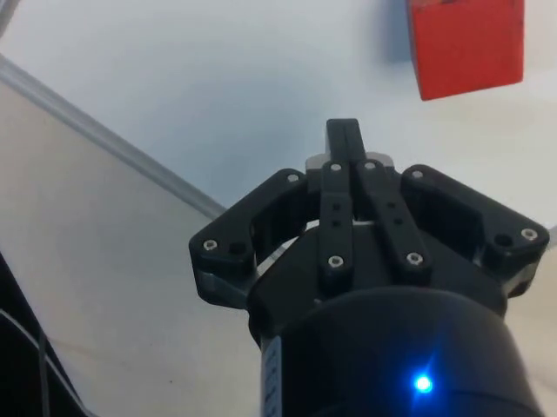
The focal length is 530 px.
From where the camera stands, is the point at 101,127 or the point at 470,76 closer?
the point at 470,76

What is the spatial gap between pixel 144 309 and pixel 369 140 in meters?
0.283

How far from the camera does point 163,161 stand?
381mm

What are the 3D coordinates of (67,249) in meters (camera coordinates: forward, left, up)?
(0.459, 0.183, -0.028)

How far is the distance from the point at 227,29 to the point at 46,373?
1.583 ft

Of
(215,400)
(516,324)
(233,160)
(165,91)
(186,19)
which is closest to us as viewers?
(186,19)

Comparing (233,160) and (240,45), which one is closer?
(240,45)

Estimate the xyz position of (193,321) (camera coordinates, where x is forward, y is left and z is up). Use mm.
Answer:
(518, 85, -101)

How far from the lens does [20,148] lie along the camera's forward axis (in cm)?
38.7

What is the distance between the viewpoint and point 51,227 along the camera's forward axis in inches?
17.37

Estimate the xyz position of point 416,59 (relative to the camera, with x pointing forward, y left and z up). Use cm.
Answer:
(26.4, -6.8, 7.9)

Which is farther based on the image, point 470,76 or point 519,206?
point 519,206

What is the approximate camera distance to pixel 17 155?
39.2 cm

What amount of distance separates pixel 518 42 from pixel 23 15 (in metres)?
0.275

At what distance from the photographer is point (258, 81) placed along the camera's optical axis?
333mm

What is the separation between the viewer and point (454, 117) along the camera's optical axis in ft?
1.119

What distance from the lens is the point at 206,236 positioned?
0.546 ft

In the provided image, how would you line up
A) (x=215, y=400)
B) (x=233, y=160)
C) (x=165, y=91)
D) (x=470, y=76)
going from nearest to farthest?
(x=470, y=76), (x=165, y=91), (x=233, y=160), (x=215, y=400)

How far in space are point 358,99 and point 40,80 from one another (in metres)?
0.205

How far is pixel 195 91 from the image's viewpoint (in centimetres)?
34.2

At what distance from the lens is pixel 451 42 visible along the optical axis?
0.830 ft

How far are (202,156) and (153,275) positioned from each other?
5.85 inches

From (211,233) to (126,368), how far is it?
0.471 m
